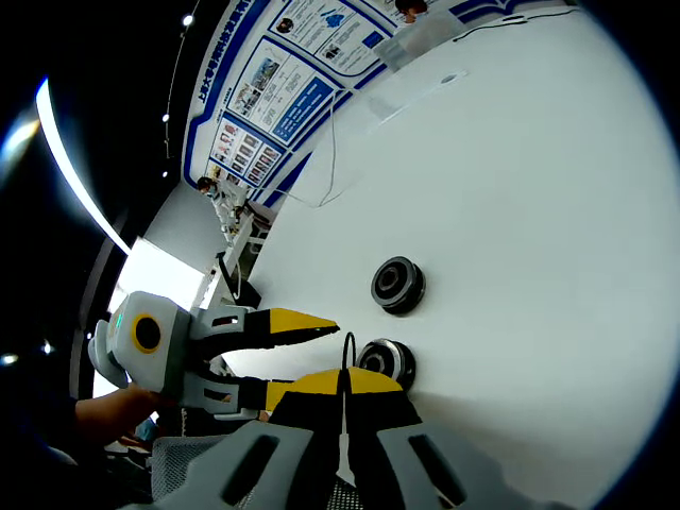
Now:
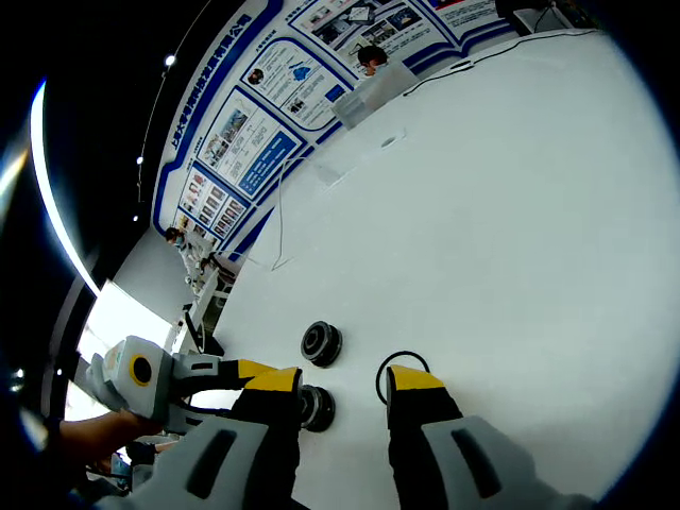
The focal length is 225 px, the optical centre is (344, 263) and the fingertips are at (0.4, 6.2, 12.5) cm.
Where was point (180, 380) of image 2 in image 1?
[198, 341]
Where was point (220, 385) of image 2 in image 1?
[248, 343]
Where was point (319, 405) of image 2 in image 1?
[401, 364]
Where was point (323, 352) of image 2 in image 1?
[406, 296]
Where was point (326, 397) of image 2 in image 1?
[408, 355]
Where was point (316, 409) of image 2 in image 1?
[398, 372]
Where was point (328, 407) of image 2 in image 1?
[411, 367]
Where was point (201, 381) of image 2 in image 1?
[224, 341]
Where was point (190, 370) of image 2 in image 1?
[211, 327]
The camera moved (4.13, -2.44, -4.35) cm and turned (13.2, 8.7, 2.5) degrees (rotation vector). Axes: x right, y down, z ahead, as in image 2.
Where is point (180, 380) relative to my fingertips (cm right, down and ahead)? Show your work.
Match in image 1: (198, 341)
Lens distortion: too large to triangulate
Depth by eye: about 15.1 cm
Right of the camera: about -15.9 cm
Down from the camera: about 11.4 cm
Offset = (right, down, depth) - fingertips = (-15.9, 11.4, 15.1) - (0.4, 6.2, 12.5) = (-16.3, 5.2, 2.6) cm
Is that point where the fingertips would close? no
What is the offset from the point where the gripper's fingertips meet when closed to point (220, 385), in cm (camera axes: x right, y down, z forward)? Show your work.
Match in image 1: (248, 343)
Lens distortion: too large to triangulate
Depth by eye: about 16.8 cm
Right of the camera: about -11.9 cm
Down from the camera: about 11.7 cm
Offset = (right, down, depth) - fingertips = (-11.9, 11.7, 16.8) - (0.4, 6.2, 12.5) = (-12.3, 5.5, 4.3) cm
Is that point where the fingertips would close? no
